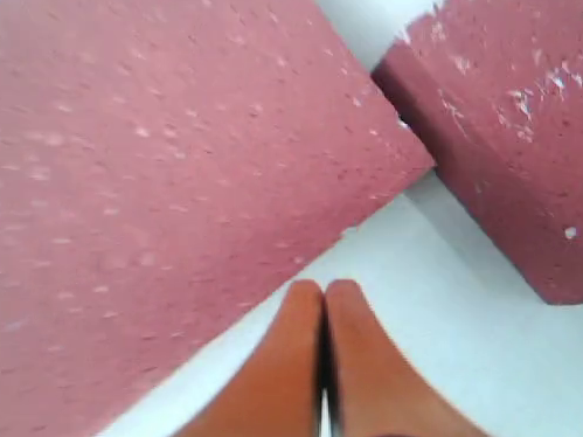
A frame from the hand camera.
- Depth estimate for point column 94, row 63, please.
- 18.1 cm
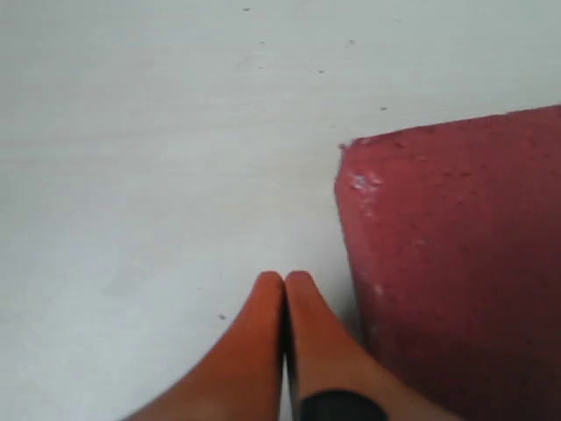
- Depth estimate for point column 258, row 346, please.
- 7.9 cm
